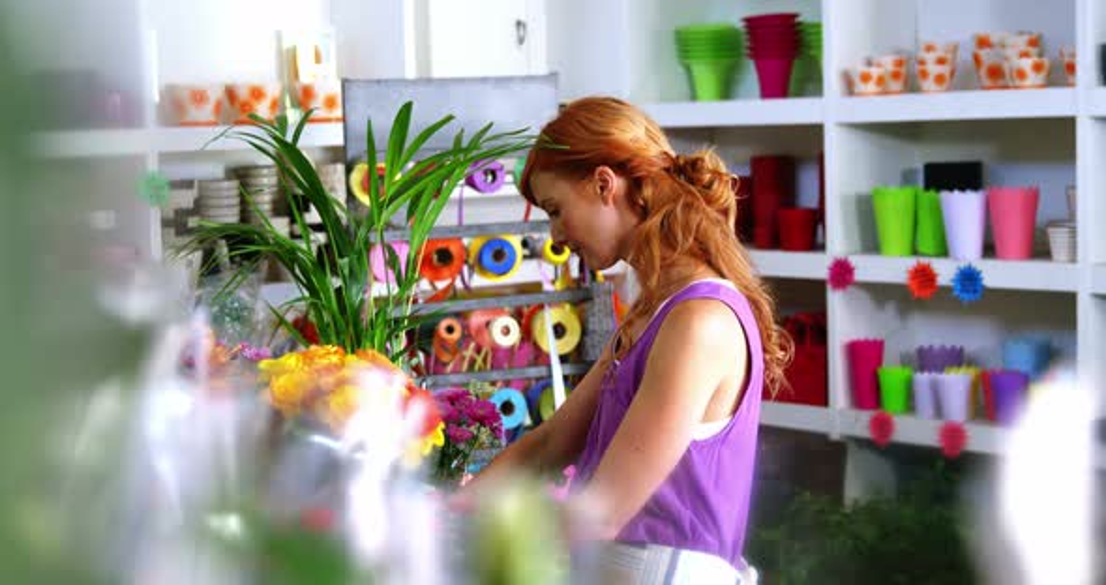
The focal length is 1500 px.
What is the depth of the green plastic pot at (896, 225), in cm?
331.2
